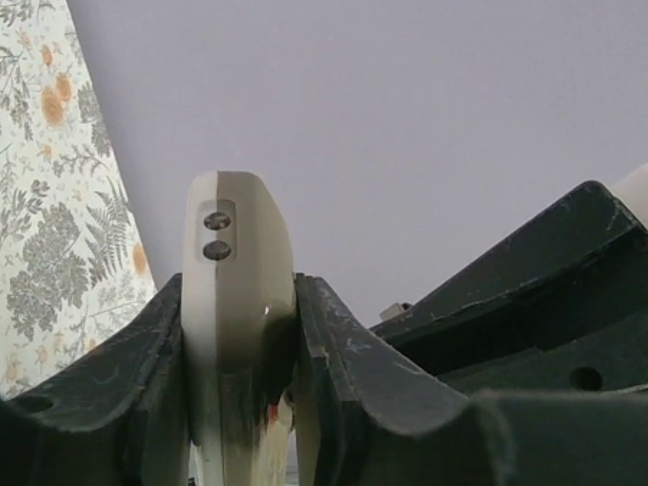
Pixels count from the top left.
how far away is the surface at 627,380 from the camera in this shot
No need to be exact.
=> approx. 18 centimetres
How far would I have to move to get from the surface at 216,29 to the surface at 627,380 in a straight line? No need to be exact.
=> approx. 62 centimetres
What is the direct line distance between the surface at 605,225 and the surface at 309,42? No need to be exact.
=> approx. 56 centimetres
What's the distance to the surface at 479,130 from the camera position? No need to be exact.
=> approx. 74 centimetres
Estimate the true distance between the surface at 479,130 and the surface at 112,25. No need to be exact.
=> approx. 45 centimetres
